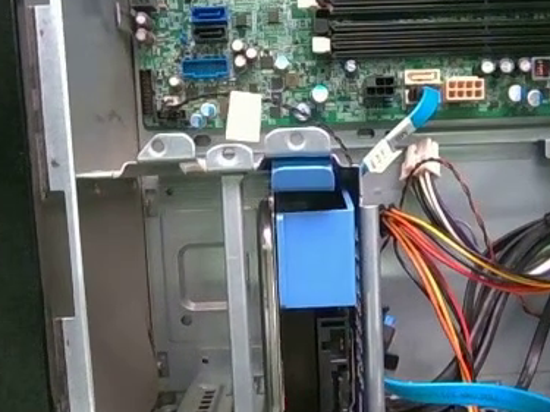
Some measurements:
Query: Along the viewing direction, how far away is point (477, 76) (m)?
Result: About 0.287 metres
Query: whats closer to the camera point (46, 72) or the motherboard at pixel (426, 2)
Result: Point (46, 72)
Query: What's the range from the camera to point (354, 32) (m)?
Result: About 0.286 metres
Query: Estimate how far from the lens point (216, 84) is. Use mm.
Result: About 294 millimetres
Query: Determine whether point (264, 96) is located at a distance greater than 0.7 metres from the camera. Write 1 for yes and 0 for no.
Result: 0
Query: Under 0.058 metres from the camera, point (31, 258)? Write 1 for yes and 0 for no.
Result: 0
